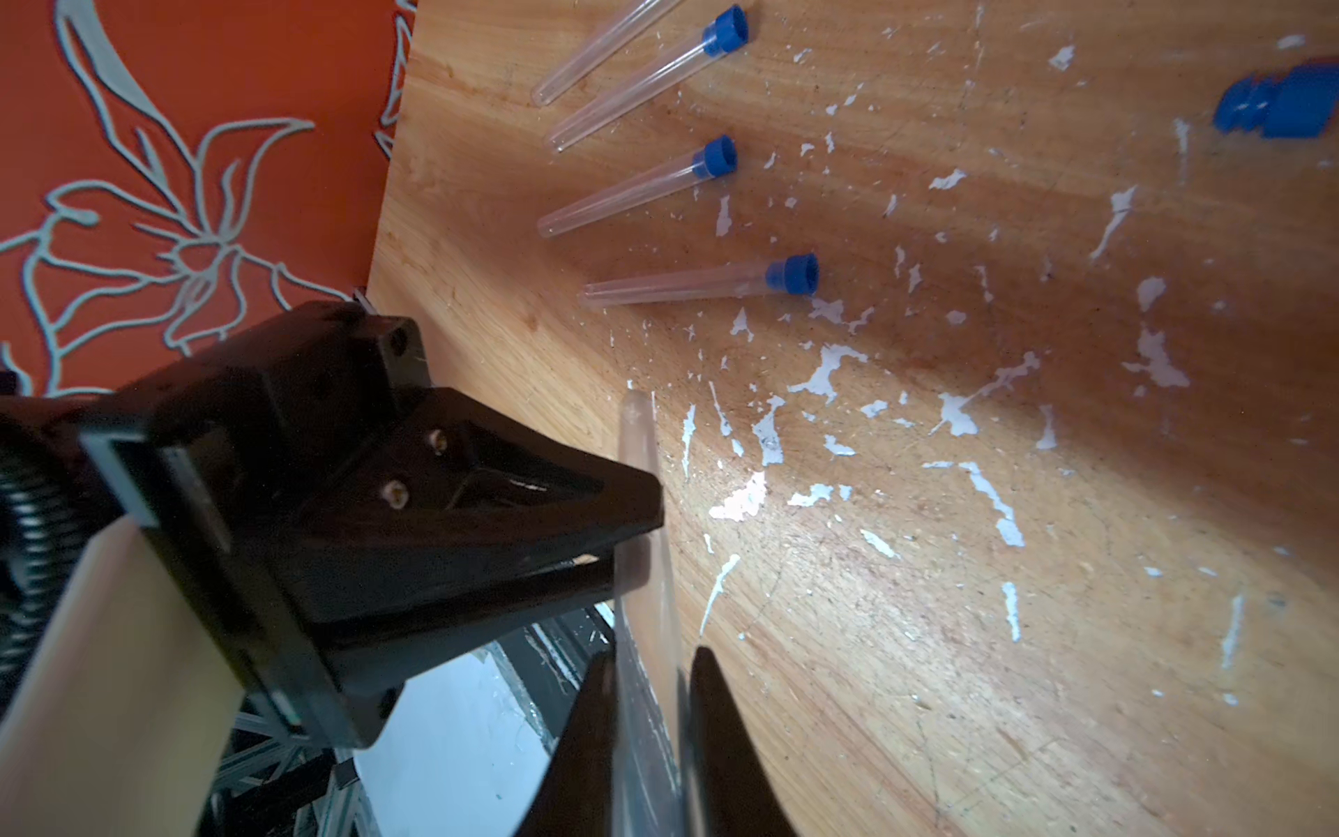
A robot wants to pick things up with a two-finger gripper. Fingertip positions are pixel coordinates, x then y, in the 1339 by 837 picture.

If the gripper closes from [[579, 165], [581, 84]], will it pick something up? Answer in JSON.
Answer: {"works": true}

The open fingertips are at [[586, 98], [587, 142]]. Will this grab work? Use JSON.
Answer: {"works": true}

